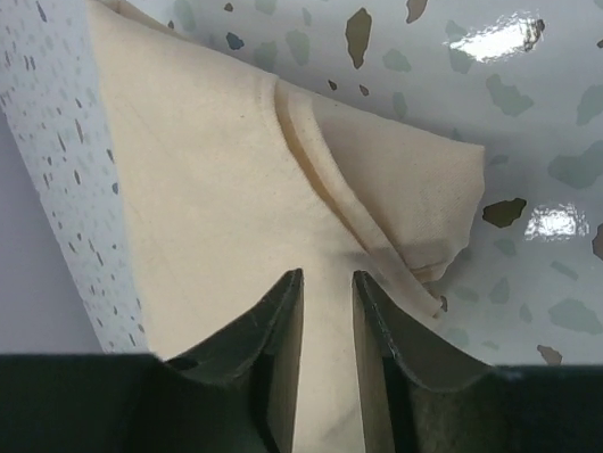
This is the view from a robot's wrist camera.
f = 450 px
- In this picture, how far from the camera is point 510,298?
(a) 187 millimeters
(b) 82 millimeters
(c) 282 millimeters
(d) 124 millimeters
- a
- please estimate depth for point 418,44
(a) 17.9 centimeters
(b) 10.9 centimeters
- a
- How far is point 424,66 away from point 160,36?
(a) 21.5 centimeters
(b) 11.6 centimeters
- b
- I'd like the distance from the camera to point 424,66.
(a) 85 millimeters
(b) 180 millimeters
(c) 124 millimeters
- b
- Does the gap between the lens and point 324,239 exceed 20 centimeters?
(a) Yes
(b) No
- b
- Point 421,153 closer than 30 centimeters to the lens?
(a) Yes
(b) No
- a
